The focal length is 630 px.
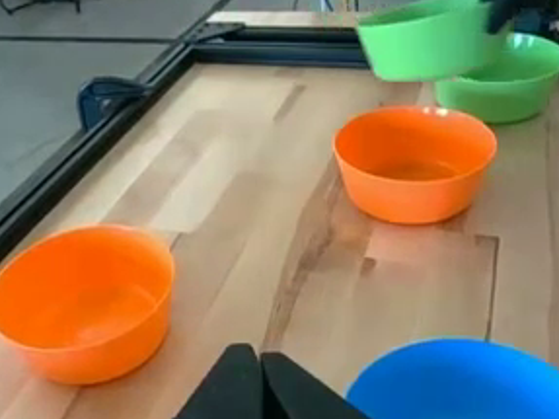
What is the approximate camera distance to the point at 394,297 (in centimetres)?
42.6

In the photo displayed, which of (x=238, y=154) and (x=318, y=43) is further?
(x=318, y=43)

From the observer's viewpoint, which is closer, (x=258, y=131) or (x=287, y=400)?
(x=287, y=400)

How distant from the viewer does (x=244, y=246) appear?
482mm

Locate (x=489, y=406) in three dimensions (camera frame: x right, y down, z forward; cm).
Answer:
(10.7, 10.1, 32.8)

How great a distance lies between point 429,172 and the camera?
1.790 feet

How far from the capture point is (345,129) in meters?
0.531

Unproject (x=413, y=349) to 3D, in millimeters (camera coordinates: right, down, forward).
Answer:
(67, 72, 325)

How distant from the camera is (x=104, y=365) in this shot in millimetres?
361

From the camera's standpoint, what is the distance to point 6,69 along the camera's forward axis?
10.898 feet

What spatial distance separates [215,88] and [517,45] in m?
0.310

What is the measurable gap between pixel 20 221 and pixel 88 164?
0.344 ft

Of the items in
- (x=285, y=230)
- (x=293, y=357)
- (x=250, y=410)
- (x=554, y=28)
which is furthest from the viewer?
(x=554, y=28)

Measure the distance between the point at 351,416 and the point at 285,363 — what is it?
21 millimetres

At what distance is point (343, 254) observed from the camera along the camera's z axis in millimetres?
466

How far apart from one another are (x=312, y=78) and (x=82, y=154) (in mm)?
273

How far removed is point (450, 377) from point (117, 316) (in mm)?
218

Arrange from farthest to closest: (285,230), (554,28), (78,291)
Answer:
(554,28)
(285,230)
(78,291)

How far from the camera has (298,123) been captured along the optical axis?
63.8 centimetres

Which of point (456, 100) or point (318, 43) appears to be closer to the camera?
point (456, 100)

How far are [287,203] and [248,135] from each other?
127 mm

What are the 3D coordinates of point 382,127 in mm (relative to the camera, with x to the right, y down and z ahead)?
(84, -67, 549)

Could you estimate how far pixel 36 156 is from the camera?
252.0cm
